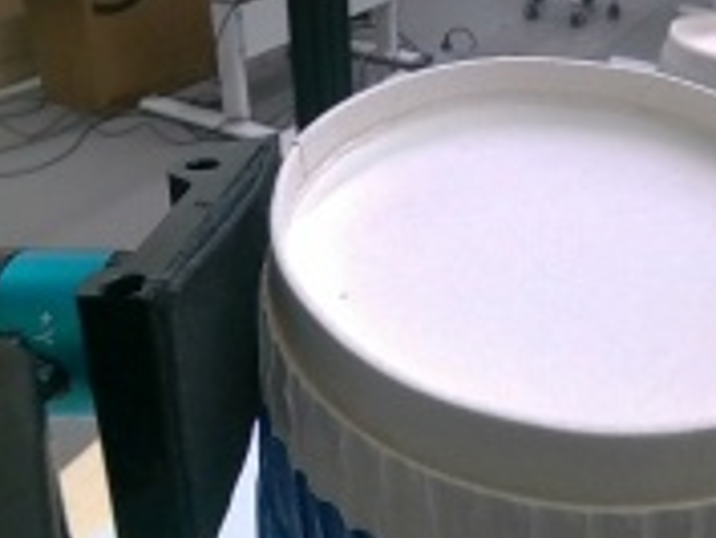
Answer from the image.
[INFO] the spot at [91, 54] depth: 2.57 m.
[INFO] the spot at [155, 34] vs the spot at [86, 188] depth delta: 0.39 m.
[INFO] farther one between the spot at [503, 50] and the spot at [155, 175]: The spot at [503, 50].
